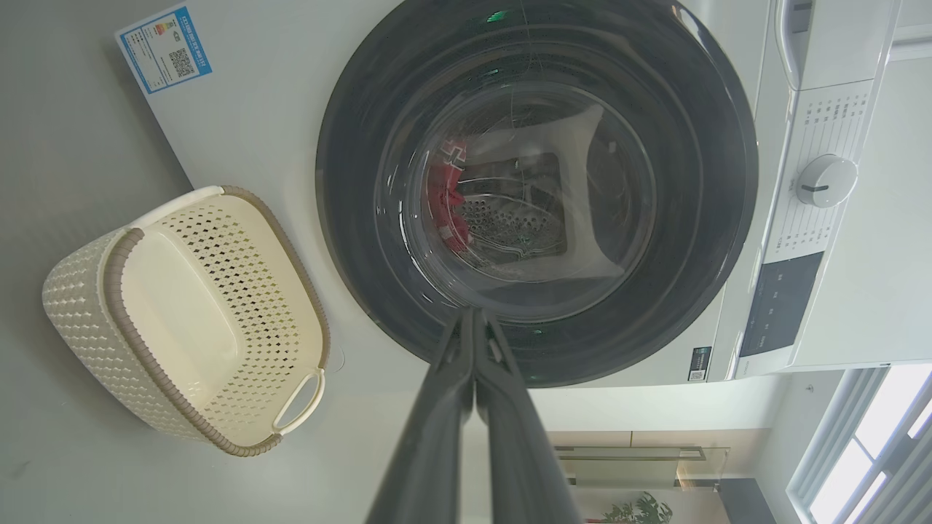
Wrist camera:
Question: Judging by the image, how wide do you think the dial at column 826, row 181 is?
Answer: 2.0 inches

